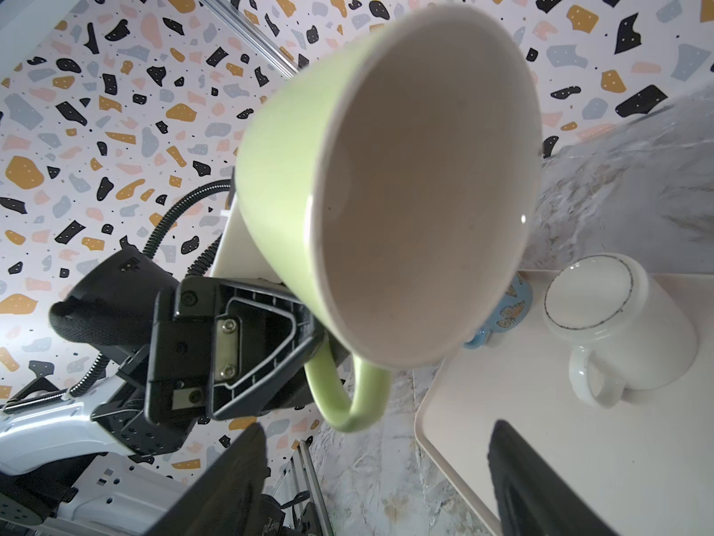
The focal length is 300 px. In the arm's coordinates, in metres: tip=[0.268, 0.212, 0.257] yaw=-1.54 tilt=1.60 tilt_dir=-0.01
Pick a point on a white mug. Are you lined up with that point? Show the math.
White mug: pixel (612, 311)
Going straight down, the gripper lands at: (380, 437)
Gap right in the image ≈ 0.088 m
Gap up in the image ≈ 0.129 m
Image right, in the arm's axes = (cos(yaw), sin(yaw)) = (cos(-1.54), sin(-1.54)) = (0.031, -1.000)
Image up, in the arm's axes = (-sin(yaw), cos(yaw)) = (1.000, 0.031)
Move = gap right × image right + gap up × image up = 0.088 × (0.031, -1.000) + 0.129 × (1.000, 0.031) = (0.132, -0.084) m
Target = tip + move = (0.268, 0.212) + (0.132, -0.084) = (0.400, 0.128) m
Distance to move = √(0.132² + (-0.084)²) = 0.156 m
Lined up (within 0.02 m)? 0.156 ≥ 0.02, so no
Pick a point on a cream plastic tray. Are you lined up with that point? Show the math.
Cream plastic tray: pixel (695, 460)
Going straight down, the gripper lands at: (380, 437)
Gap right in the image ≈ 0.057 m
Gap up in the image ≈ 0.074 m (measured in the arm's xy plane; from this camera angle, the point appears below the landing spot)
Image right, in the arm's axes = (cos(yaw), sin(yaw)) = (cos(-1.54), sin(-1.54)) = (0.031, -1.000)
Image up, in the arm's axes = (-sin(yaw), cos(yaw)) = (1.000, 0.031)
Move = gap right × image right + gap up × image up = 0.057 × (0.031, -1.000) + 0.074 × (1.000, 0.031) = (0.076, -0.055) m
Target = tip + move = (0.268, 0.212) + (0.076, -0.055) = (0.344, 0.157) m
Distance to move = √(0.076² + (-0.055)²) = 0.094 m
Lined up (within 0.02 m)? 0.094 ≥ 0.02, so no
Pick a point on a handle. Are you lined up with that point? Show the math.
Handle: pixel (582, 360)
Going straight down, the gripper lands at: (380, 437)
Gap right in the image ≈ 0.049 m
Gap up in the image ≈ 0.126 m
Image right, in the arm's axes = (cos(yaw), sin(yaw)) = (cos(-1.54), sin(-1.54)) = (0.031, -1.000)
Image up, in the arm's axes = (-sin(yaw), cos(yaw)) = (1.000, 0.031)
Move = gap right × image right + gap up × image up = 0.049 × (0.031, -1.000) + 0.126 × (1.000, 0.031) = (0.128, -0.045) m
Target = tip + move = (0.268, 0.212) + (0.128, -0.045) = (0.396, 0.167) m
Distance to move = √(0.128² + (-0.045)²) = 0.136 m
Lined up (within 0.02 m)? 0.136 ≥ 0.02, so no
